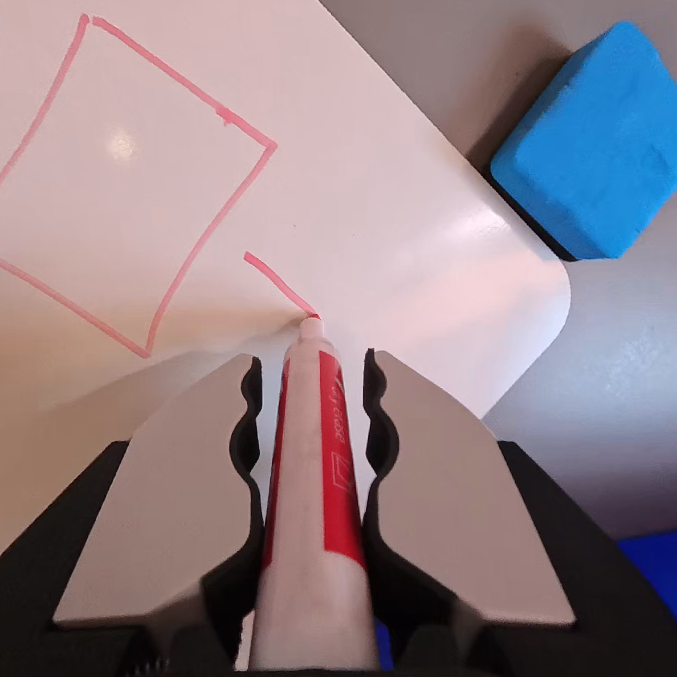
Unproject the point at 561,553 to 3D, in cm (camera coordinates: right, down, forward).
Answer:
(3.4, 3.4, 6.9)

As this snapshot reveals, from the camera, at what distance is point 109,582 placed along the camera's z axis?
0.061m

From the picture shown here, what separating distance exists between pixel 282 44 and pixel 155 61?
39mm

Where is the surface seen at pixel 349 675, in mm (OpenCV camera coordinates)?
(1, 38, 48)

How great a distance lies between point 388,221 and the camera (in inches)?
6.51

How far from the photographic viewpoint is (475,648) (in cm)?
6.0

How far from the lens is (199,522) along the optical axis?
0.072 meters

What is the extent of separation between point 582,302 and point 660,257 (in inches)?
1.30

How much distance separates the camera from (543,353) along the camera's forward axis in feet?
0.594

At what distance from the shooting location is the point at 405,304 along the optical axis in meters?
0.170

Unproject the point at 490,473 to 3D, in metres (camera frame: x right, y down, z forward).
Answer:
(0.028, 0.026, 0.085)

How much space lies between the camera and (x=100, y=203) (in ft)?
0.491

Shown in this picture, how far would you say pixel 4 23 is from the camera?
14.0 cm

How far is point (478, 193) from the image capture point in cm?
16.9

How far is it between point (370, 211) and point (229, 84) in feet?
0.193
